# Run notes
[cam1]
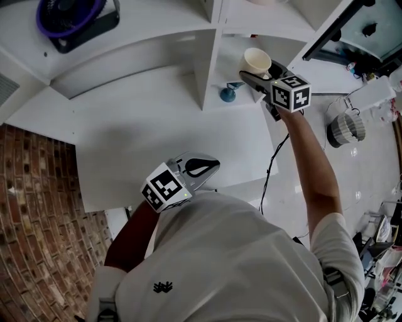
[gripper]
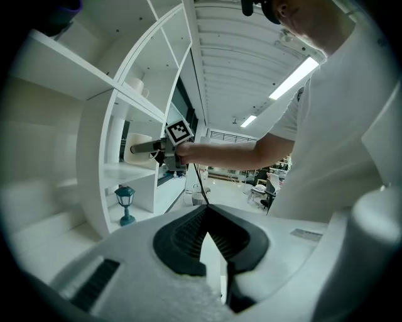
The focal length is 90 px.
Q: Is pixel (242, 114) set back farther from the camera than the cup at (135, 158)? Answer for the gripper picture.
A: Yes
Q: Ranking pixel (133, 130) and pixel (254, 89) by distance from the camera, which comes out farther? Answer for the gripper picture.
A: That would be pixel (254, 89).
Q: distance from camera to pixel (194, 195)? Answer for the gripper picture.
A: Roughly 1.76 metres from the viewpoint.
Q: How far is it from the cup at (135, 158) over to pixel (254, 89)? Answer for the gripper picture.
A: Close to 2.76 metres.
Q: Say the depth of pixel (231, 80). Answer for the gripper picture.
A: Its depth is about 1.78 metres.
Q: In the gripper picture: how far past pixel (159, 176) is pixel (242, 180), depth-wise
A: 2.12 metres more distance.
